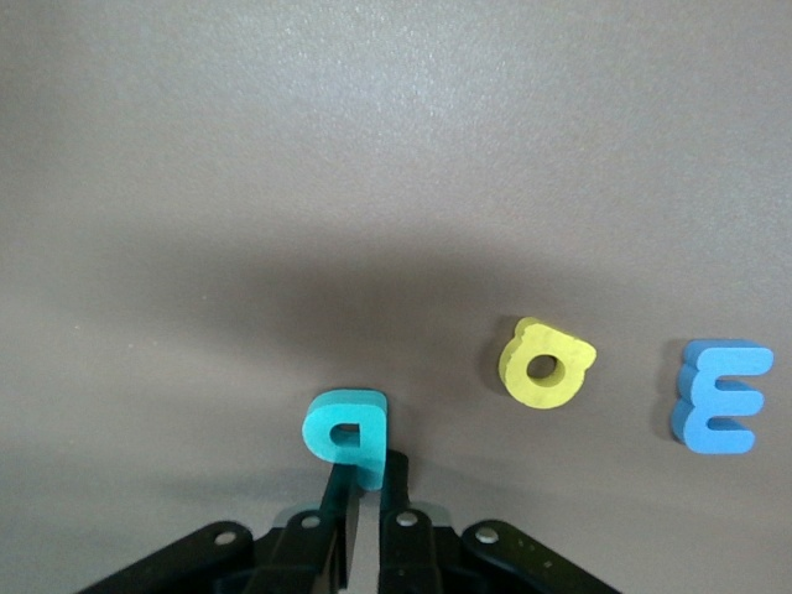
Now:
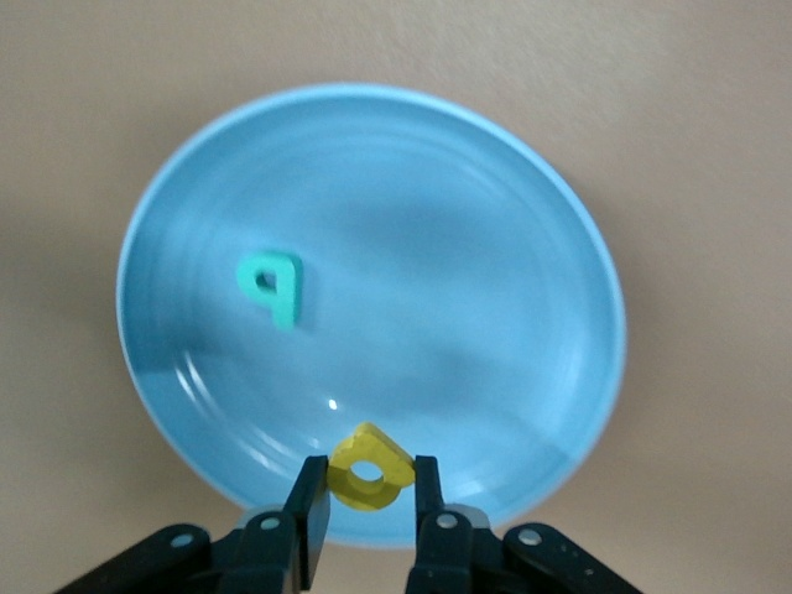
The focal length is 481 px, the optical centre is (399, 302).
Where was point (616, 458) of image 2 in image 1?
[62, 142]
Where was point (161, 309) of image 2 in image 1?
out of view
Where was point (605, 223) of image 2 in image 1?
out of view
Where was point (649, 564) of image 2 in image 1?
[207, 372]
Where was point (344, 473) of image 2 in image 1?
moved
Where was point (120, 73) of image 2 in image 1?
out of view
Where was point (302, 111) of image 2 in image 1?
out of view
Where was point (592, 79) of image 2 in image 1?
out of view
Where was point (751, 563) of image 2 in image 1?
[369, 341]
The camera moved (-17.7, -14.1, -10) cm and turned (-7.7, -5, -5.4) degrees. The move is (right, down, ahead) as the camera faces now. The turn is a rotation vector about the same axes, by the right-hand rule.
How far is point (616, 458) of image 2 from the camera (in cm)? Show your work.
Match in image 1: (62, 142)
Lens distortion: small
Corrected for the turn = (62, 142) rotated by (7.7, 5, 5.4) degrees = (123, 48)
Shift in x = 123 − 616 = -493 px
Pixels from centre = 123 − 399 = -276 px
Depth = (focal length × move right − pixels from centre × move ahead) ÷ shift = (481 × (-17.7) − (-276) × (-10)) ÷ (-493) = (-8513.7 − 2760) ÷ (-493) = -11273.7 ÷ (-493) = 22.9 cm
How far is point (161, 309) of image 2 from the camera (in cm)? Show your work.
Match in image 1: out of view, so can't triangulate
Depth ≈ 19.6 cm
